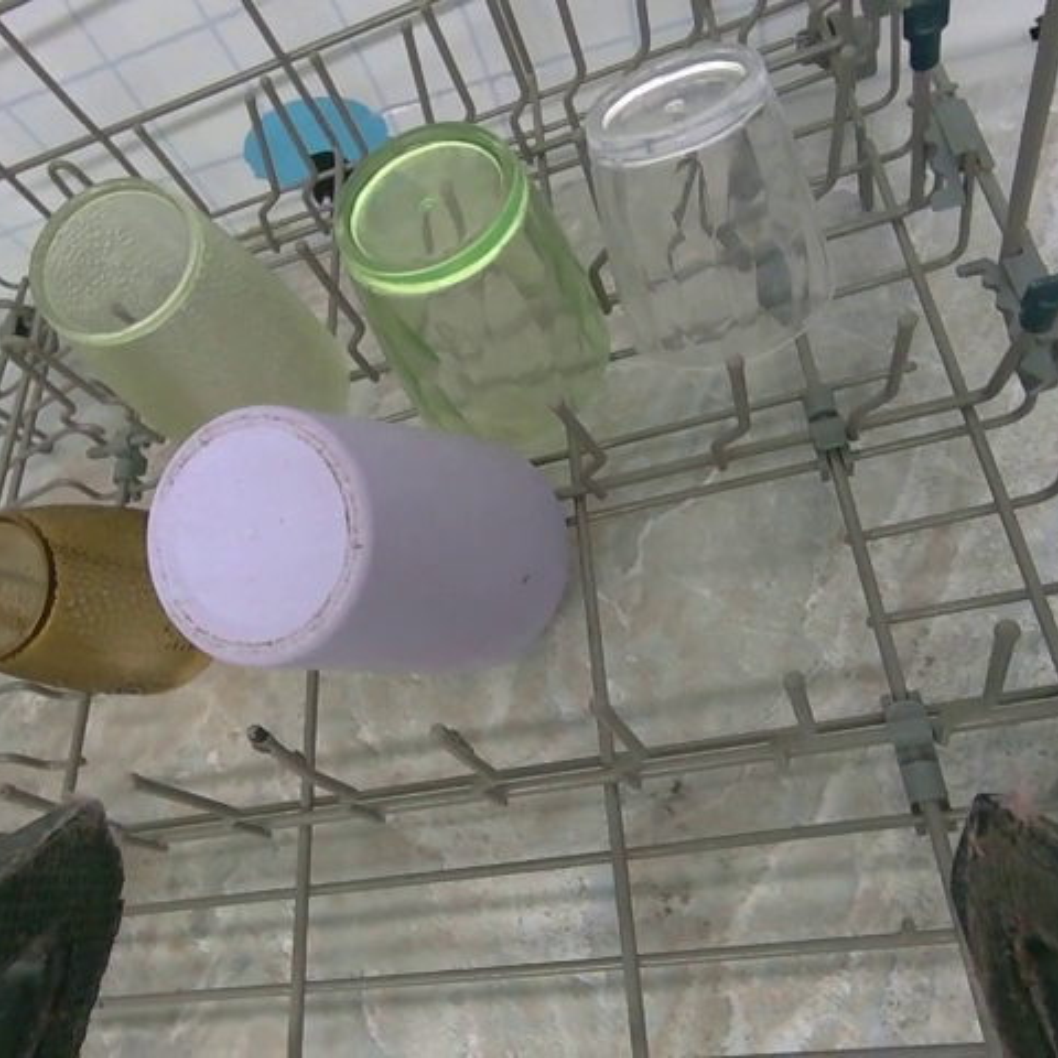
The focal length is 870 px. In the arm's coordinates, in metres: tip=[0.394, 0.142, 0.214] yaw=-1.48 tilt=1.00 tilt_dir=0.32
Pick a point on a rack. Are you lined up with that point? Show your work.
Rack: pixel (532, 750)
Spot straight below the gripper: (755, 948)
Offset right in the picture ~ -0.072 m
Offset up in the picture ~ 0.067 m
Picture right, in the arm's axes = (cos(yaw), sin(yaw)) = (cos(-1.48), sin(-1.48)) = (0.091, -0.996)
Picture up, in the arm's axes = (-sin(yaw), cos(yaw)) = (0.996, 0.091)
Move = offset right * picture right + offset up * picture up = -0.072 * (0.091, -0.996) + 0.067 * (0.996, 0.091) = (0.060, 0.078) m
New position = tip + move = (0.394, 0.142) + (0.060, 0.078) = (0.454, 0.220) m
Length of the move = sqrt(0.060**2 + 0.078**2) = 0.098 m
Lined up (within 0.02 m)? 0.098 >= 0.02, so no
